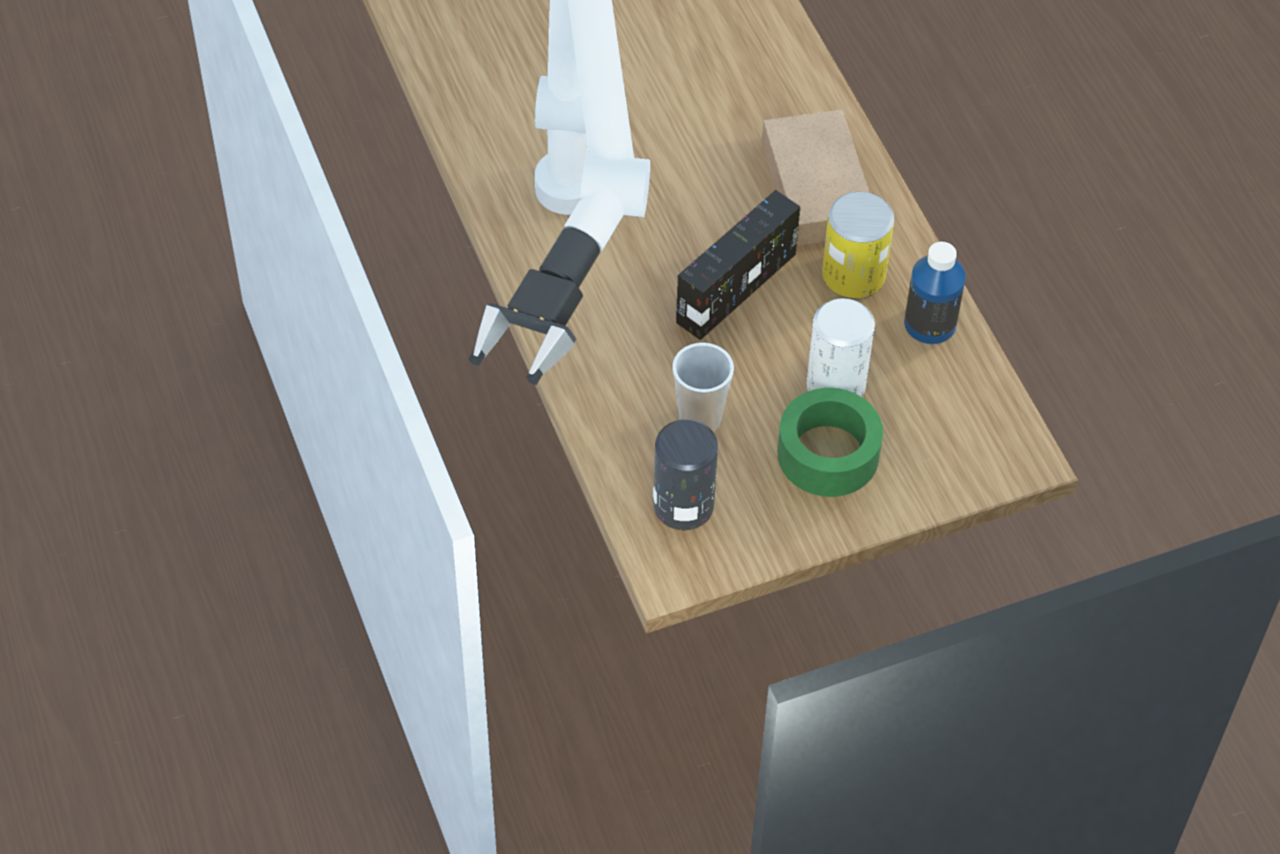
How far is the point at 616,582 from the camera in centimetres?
352.5

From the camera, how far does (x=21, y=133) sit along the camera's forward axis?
3.981 metres

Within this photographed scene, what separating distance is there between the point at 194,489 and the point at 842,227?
115.9 centimetres

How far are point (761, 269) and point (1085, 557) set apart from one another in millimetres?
859

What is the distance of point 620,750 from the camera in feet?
11.076

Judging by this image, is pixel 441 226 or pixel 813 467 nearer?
pixel 813 467

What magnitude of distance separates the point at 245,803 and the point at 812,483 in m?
0.976

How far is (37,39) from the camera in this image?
4.097 m

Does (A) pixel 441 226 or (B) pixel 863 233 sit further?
(A) pixel 441 226

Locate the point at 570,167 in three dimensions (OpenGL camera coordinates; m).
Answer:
(-0.081, 0.301, -2.982)

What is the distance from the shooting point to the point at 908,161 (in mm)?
3973

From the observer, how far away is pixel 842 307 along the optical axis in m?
2.800

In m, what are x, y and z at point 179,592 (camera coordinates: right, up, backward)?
(-0.628, -0.226, -3.506)

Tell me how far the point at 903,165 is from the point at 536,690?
3.532 feet

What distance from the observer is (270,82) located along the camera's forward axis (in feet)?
9.079

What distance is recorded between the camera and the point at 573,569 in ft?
11.602

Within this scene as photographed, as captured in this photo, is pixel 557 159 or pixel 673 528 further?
pixel 557 159

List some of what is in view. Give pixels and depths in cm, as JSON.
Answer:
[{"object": "can", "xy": [857, 244], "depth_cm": 287.9}]
